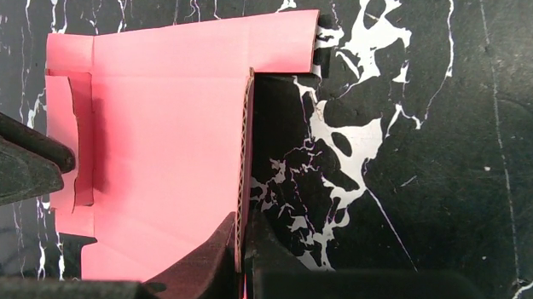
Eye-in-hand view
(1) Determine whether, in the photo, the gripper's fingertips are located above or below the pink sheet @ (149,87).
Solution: below
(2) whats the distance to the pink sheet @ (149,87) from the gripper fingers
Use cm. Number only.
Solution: 8.5
